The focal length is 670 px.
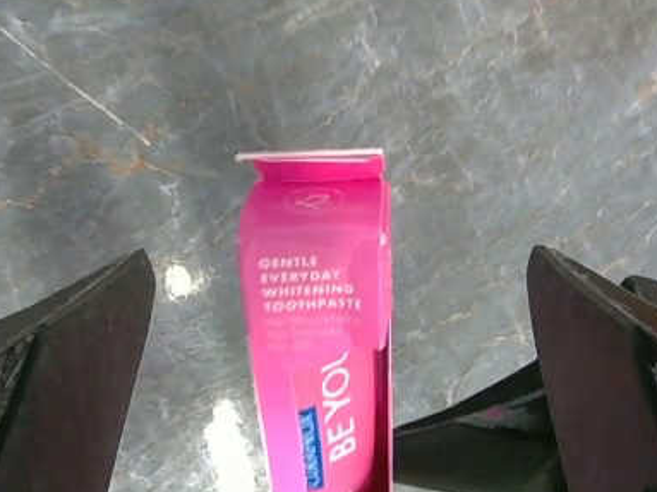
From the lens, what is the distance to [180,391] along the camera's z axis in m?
0.34

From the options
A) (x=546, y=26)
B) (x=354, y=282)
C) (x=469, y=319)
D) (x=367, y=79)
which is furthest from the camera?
(x=546, y=26)

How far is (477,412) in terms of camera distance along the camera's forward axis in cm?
22.9

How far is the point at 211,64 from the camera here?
34.4 cm

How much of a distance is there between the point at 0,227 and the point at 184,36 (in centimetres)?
12.7

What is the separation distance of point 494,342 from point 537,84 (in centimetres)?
17.6

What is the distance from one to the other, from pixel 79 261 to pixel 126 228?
2.6 cm

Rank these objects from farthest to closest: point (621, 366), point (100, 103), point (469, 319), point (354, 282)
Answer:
1. point (469, 319)
2. point (100, 103)
3. point (354, 282)
4. point (621, 366)

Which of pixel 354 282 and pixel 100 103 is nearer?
pixel 354 282

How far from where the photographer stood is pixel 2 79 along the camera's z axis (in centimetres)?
29.9

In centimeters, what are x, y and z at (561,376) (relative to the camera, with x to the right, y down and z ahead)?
(4.3, 2.4, 12.6)

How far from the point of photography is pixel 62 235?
0.31m

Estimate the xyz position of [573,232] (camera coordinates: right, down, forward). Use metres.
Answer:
(0.171, -0.010, 0.464)

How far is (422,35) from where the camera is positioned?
40.5 centimetres

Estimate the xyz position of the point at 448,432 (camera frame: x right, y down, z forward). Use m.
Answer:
(0.041, 0.063, 0.234)

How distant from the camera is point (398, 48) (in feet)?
1.30

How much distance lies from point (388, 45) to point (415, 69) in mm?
23

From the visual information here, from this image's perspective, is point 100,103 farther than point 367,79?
No

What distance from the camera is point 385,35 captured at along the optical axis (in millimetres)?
392

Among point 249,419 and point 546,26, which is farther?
point 546,26

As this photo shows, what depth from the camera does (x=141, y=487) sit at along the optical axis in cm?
33.2

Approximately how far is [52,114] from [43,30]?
0.04m

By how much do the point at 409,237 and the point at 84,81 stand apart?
19.9 centimetres
